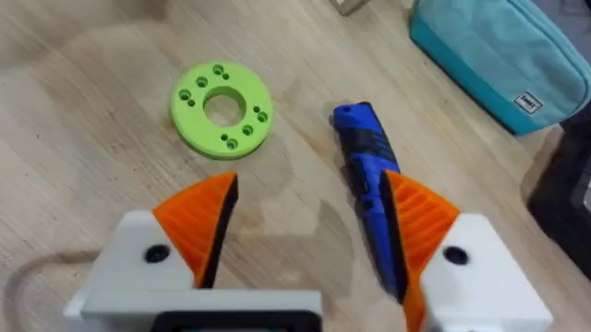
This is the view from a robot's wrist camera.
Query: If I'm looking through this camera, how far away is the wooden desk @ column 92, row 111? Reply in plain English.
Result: Its depth is about 27.9cm.
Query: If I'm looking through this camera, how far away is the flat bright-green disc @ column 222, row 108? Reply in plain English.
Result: Its depth is about 31.5cm.
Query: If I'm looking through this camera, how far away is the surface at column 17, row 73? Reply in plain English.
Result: Its depth is about 26.5cm.
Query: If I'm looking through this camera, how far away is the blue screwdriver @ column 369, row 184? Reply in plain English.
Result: Its depth is about 32.1cm.
